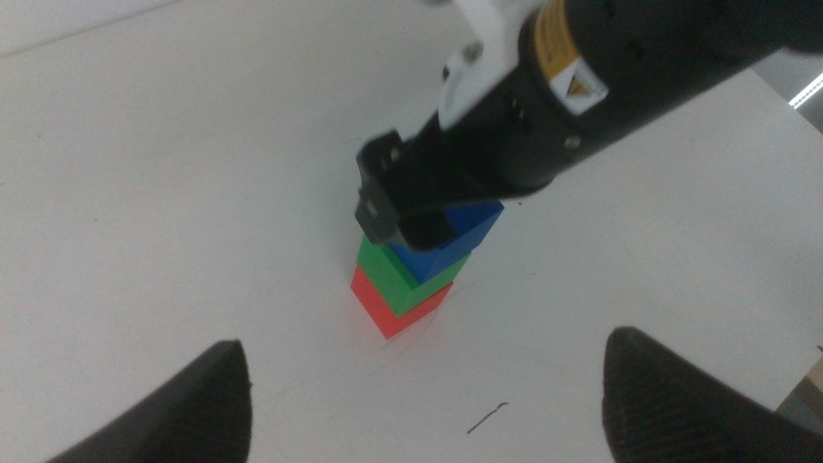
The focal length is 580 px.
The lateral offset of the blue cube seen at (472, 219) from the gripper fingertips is 0.03 m to the right.
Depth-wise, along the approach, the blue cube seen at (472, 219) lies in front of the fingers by 0.20 m.
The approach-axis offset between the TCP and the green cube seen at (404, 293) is 0.22 m.
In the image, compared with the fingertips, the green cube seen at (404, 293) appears higher.
